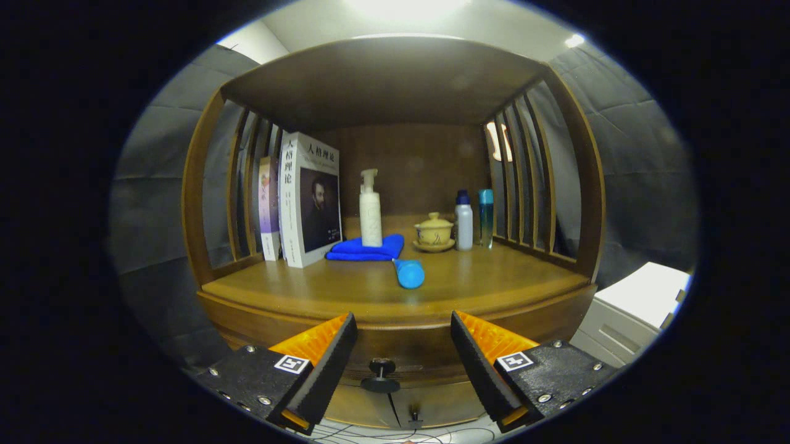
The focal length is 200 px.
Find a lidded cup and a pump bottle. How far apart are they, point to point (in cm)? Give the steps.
Lidded cup: pixel (434, 232), depth ≈ 38.7 cm
Pump bottle: pixel (370, 209), depth ≈ 40.5 cm
Difference across the image ≈ 13.6 cm
Depth difference = 40.5 - 38.7 = 1.8 cm
Straight-line distance = √(difference across the image² + depth difference²) = √(13.6² + 1.8²) = 13.7 cm
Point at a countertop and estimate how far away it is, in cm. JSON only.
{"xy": [345, 290], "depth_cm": 22.6}
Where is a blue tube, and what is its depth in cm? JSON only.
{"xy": [408, 272], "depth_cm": 22.2}
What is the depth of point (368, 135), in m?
0.479
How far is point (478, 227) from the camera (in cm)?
45.9
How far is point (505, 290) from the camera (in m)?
0.195
